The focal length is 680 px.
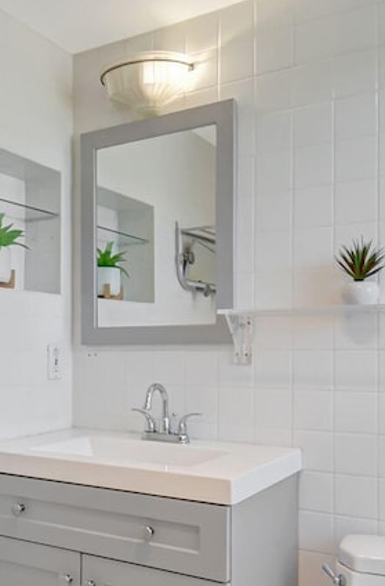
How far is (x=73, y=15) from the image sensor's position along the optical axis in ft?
7.37

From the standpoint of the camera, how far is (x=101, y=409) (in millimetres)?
2283

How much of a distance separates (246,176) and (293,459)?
86 cm

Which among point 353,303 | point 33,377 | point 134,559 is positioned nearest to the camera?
point 134,559

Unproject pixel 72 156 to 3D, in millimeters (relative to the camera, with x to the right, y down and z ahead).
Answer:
(-426, -460, 2454)

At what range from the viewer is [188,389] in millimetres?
2136

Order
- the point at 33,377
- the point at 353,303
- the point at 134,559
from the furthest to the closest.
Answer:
the point at 33,377 → the point at 353,303 → the point at 134,559

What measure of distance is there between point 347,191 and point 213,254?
0.42 m

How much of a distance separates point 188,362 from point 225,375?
0.14 metres

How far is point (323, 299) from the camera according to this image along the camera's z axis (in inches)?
77.8

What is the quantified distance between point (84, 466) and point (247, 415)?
1.93ft

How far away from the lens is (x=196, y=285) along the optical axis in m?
2.14

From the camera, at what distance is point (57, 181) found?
2.38m

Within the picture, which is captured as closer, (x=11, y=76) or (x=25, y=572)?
(x=25, y=572)

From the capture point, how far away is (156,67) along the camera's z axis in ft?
7.20

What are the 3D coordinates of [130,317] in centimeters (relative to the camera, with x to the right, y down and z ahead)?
(-21, 9, 227)

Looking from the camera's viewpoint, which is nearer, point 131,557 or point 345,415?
point 131,557

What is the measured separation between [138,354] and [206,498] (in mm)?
845

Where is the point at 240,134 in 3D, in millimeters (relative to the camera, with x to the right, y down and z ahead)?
(137, -457, 2164)

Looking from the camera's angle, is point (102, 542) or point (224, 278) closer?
point (102, 542)

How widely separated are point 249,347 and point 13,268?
792 mm

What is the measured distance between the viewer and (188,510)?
4.87 feet

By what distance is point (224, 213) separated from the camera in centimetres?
212
